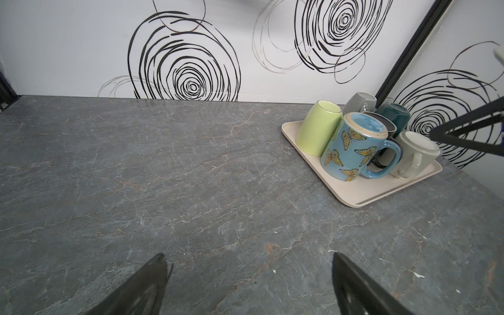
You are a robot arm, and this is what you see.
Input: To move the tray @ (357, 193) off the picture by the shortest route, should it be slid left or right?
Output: right
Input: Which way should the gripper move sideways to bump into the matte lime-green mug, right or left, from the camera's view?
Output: right
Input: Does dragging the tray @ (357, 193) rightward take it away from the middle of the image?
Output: yes
